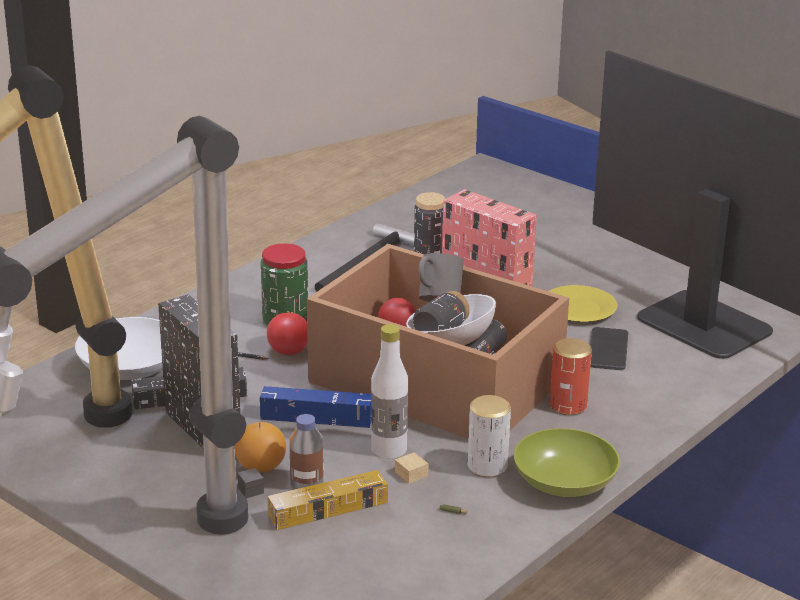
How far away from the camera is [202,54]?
5.501 m

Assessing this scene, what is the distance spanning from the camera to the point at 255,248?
5.169m

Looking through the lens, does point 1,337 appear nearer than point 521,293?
Yes

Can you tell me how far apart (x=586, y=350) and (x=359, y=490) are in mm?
493

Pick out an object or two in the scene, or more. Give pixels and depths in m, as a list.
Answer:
- plate (587,302): 3.128 m
- jar (442,313): 2.725 m

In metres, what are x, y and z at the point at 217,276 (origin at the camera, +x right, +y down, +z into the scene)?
(-0.260, -0.033, 2.266)

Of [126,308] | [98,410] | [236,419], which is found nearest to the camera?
[236,419]

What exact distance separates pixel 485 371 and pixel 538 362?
164 millimetres

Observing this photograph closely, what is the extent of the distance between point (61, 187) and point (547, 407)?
920mm

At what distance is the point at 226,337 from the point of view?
2.321 metres

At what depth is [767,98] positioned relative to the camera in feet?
17.527

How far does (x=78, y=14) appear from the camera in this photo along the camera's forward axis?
17.074 ft

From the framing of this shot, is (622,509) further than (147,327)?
Yes

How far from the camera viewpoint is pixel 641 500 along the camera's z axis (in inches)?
151.40

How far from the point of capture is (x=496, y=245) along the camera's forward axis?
3.027 metres

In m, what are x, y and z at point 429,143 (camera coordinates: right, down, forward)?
(0.110, -0.585, 5.953)

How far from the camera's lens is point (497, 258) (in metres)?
3.037

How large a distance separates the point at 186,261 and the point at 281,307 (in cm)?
214.1
